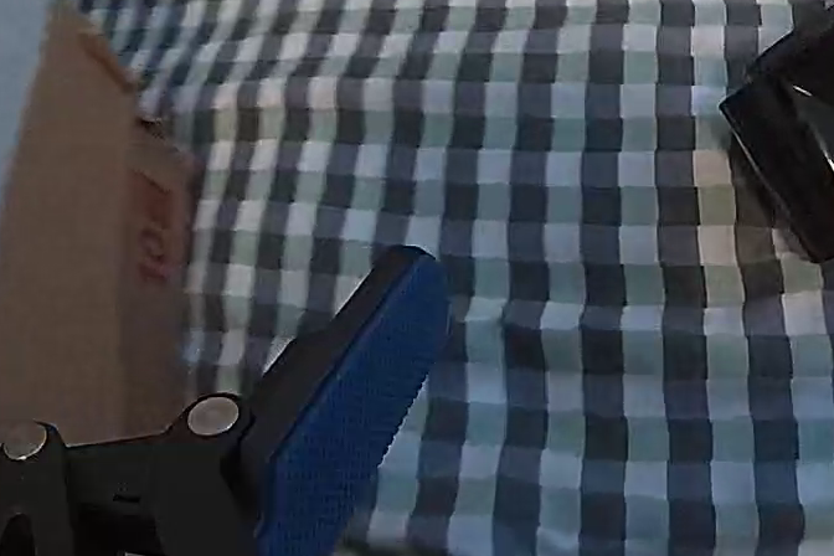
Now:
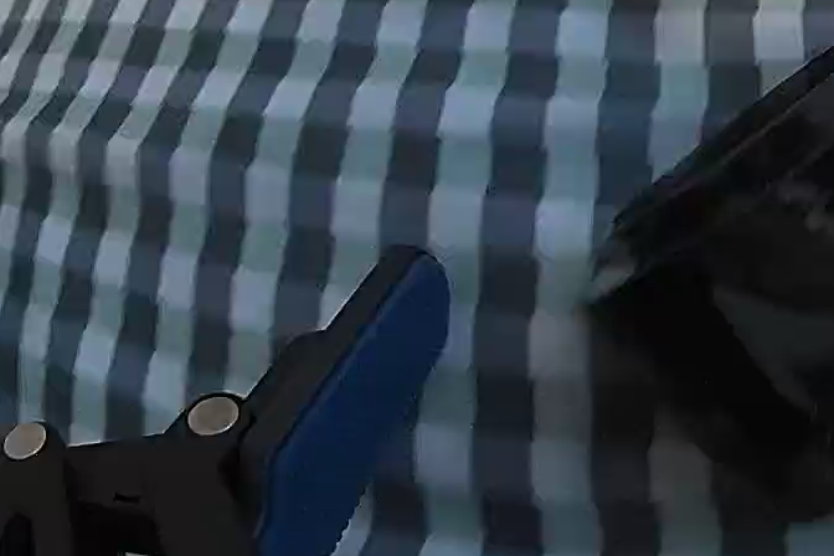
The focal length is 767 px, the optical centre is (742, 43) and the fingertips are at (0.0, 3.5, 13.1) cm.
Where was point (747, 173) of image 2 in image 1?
[820, 46]
